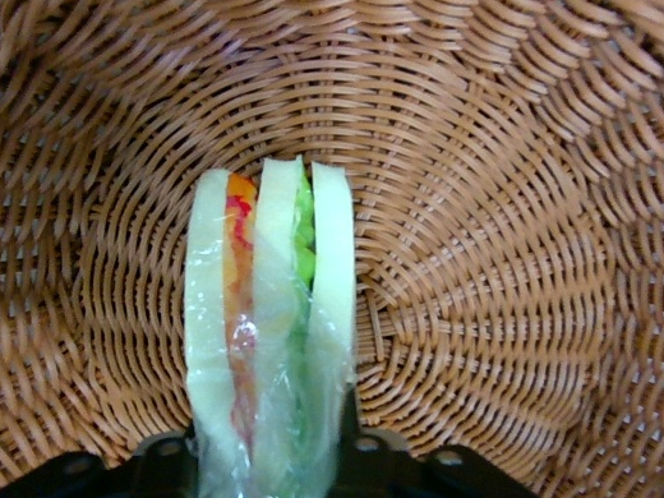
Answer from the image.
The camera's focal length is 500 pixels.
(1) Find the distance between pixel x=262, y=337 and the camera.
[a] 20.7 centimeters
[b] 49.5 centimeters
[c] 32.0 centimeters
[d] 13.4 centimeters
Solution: d
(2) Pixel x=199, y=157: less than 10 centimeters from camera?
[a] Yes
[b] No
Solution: b
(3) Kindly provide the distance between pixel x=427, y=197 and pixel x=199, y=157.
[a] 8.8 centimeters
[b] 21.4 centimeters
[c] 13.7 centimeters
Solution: a
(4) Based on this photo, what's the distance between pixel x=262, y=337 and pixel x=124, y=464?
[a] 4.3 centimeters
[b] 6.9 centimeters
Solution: a
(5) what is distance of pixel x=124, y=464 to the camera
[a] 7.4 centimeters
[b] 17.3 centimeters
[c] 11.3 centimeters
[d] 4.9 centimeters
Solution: c
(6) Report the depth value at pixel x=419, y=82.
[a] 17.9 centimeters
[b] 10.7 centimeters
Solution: a
